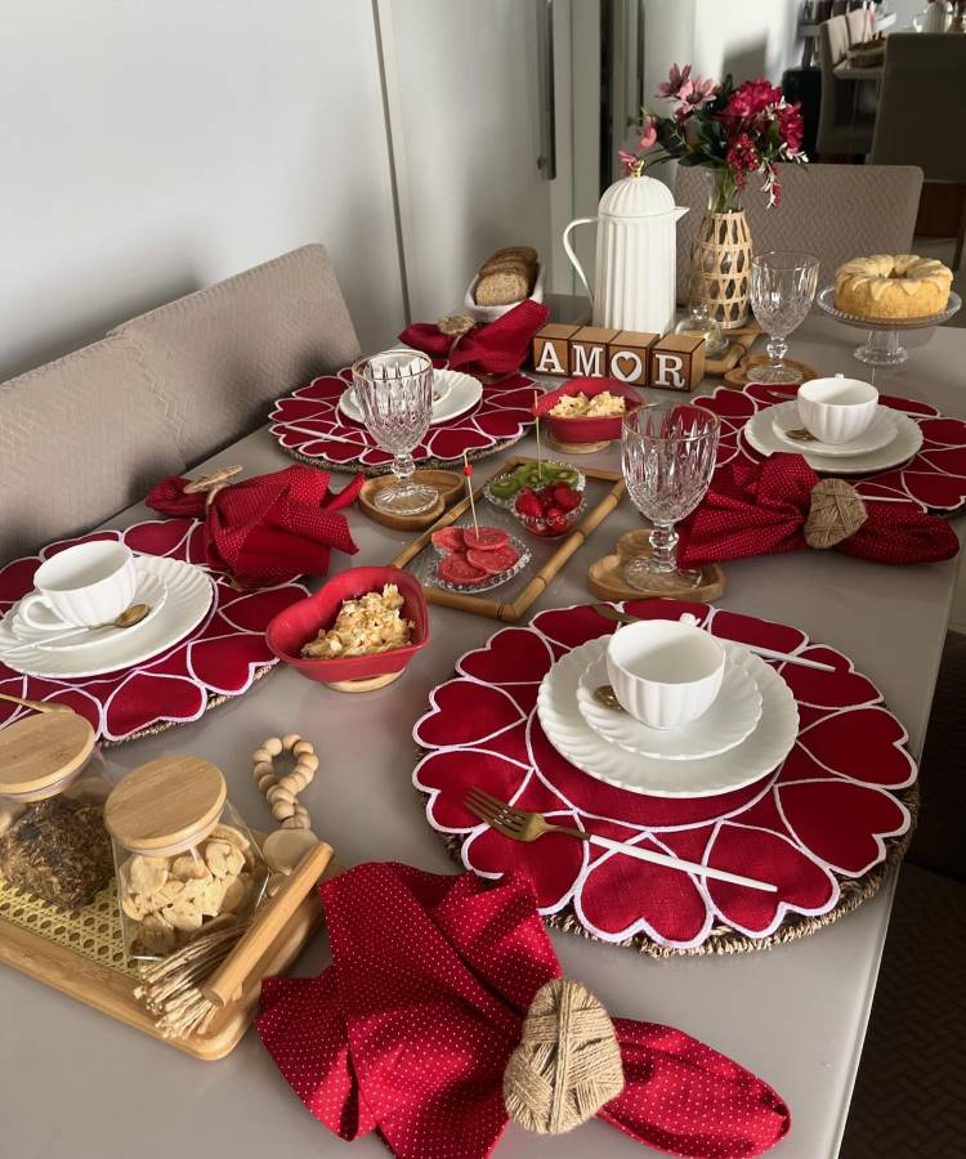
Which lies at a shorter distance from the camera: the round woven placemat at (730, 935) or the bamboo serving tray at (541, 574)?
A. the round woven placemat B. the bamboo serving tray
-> A
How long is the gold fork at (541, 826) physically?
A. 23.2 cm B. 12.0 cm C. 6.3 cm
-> A
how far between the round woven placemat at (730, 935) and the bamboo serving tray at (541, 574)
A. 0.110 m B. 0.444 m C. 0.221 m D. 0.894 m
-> B
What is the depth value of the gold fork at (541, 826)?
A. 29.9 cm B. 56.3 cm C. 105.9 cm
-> C
